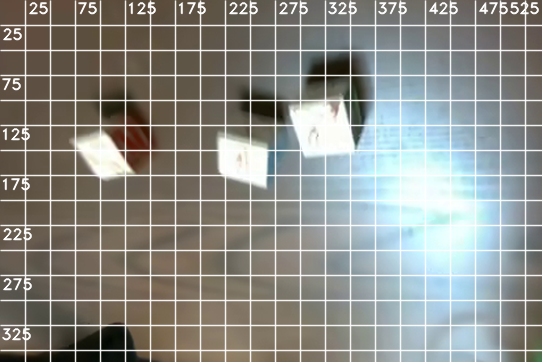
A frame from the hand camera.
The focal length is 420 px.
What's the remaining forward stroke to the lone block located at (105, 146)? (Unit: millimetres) about 180 millimetres
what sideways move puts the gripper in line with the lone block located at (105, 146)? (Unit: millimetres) 145 millimetres left
